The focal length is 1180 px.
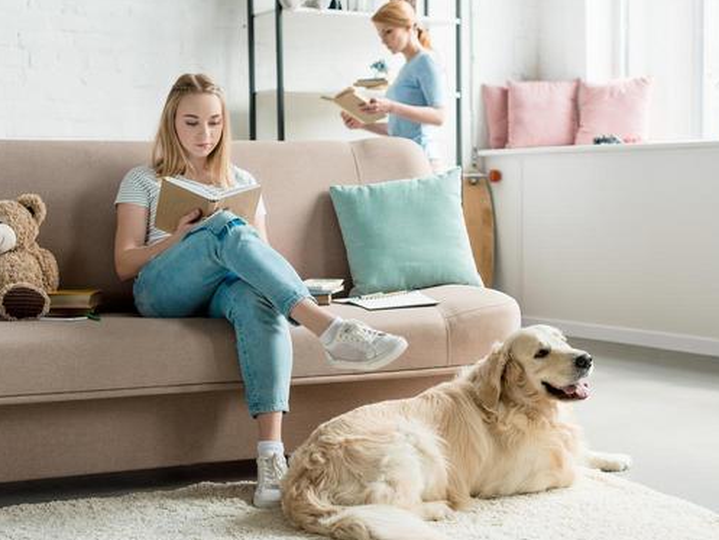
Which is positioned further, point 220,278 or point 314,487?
point 220,278

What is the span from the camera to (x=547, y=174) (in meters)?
5.58

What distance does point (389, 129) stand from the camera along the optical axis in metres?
4.84

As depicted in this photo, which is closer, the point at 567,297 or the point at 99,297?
the point at 99,297

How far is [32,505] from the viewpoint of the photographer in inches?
106

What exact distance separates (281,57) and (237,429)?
261cm

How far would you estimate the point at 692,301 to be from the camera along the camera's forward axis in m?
4.87

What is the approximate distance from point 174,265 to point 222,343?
0.26 metres

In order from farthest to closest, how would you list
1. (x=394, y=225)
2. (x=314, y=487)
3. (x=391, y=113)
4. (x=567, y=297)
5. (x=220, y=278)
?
(x=567, y=297) > (x=391, y=113) > (x=394, y=225) > (x=220, y=278) > (x=314, y=487)

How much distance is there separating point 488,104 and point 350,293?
2.78m

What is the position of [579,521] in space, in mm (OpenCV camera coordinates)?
(470, 538, 2515)

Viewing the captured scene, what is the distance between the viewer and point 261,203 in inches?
132

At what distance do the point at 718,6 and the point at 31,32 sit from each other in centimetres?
301

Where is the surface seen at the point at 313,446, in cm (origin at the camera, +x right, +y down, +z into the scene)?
(-10, 37, 250)

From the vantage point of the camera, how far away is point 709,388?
4.10 metres

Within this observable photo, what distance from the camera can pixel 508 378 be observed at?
2695 millimetres

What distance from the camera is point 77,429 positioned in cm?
279

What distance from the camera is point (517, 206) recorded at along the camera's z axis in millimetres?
5795

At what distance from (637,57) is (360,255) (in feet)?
9.41

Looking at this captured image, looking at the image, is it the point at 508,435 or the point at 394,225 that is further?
the point at 394,225

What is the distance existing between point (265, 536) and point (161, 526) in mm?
248

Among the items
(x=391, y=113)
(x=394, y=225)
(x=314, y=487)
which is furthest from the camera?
(x=391, y=113)

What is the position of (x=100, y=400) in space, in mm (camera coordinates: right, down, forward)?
(-612, 308, 2805)
